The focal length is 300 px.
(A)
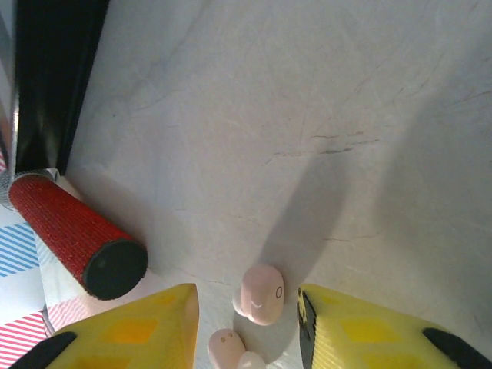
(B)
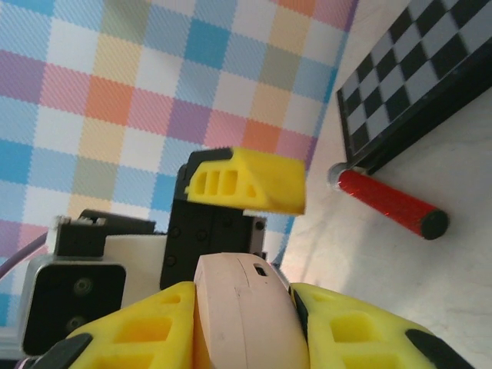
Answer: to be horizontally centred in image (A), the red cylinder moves right.
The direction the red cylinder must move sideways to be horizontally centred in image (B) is left.
